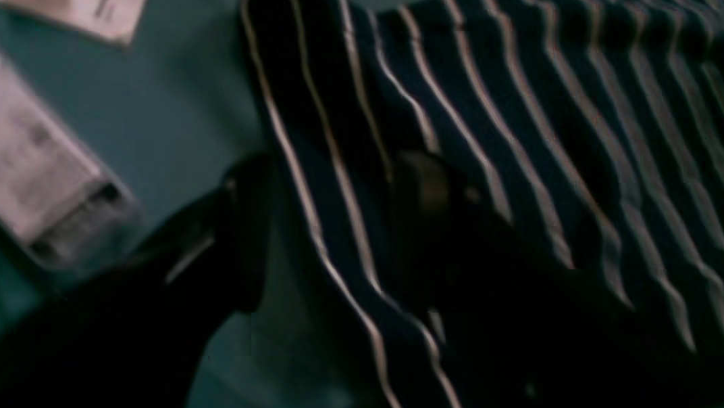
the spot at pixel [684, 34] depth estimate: 239 mm
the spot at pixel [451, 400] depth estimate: 181 mm
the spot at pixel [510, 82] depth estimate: 215 mm
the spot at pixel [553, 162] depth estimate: 212 mm
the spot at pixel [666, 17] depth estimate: 237 mm
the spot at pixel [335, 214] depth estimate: 189 mm
